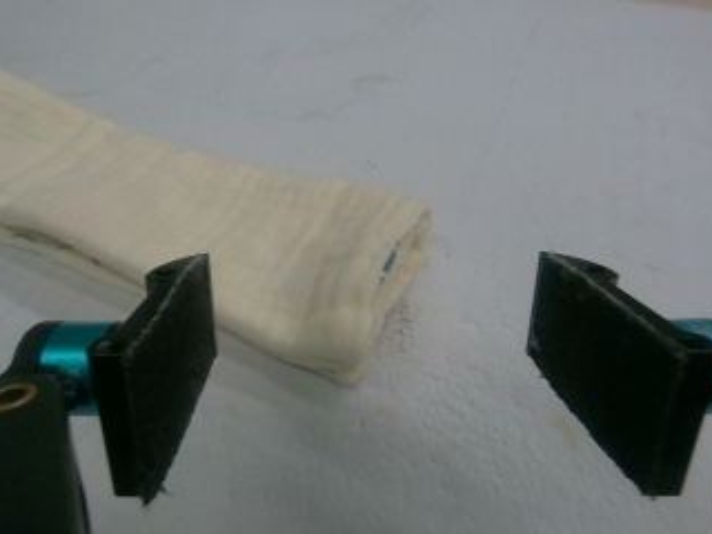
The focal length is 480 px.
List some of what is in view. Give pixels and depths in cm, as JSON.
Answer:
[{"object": "cloth", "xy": [188, 223], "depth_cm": 16.8}]

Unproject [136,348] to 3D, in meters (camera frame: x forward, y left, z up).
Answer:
(0.070, 0.033, -0.012)

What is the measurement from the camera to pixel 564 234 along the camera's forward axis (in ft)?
0.614

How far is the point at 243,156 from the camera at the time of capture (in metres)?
0.221

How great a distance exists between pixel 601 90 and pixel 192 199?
21.0cm

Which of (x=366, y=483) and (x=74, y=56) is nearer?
(x=366, y=483)

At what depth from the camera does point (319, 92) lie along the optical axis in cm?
25.6

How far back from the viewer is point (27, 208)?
0.166 m

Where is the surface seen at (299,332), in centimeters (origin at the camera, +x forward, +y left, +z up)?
(14.1, 1.7, -1.9)

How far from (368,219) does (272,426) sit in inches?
2.71

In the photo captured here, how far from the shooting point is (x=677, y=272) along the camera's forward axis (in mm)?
175

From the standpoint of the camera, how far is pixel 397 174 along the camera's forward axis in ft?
0.692

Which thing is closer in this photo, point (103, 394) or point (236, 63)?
point (103, 394)

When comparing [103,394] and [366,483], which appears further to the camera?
[366,483]

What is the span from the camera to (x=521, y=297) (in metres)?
0.168

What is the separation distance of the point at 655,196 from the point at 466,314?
0.100 m

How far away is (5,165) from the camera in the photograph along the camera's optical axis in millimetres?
186

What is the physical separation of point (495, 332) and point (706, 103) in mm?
178
